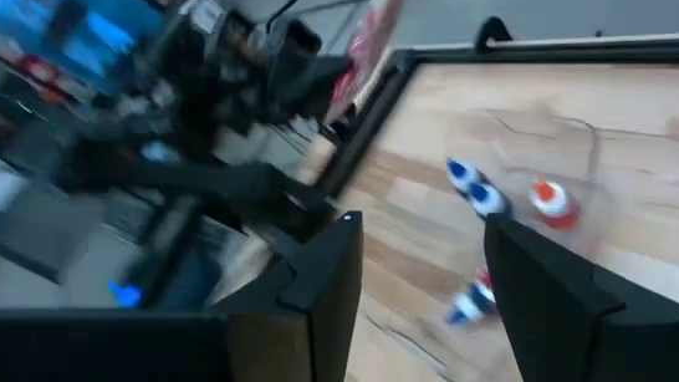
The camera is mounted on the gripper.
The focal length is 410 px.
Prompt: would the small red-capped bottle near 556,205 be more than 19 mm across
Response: Yes

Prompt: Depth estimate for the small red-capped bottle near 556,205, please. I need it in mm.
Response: About 350 mm

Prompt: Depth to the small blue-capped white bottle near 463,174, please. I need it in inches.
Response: About 16.9 in

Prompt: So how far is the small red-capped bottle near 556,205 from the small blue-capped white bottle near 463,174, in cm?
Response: About 10.6 cm

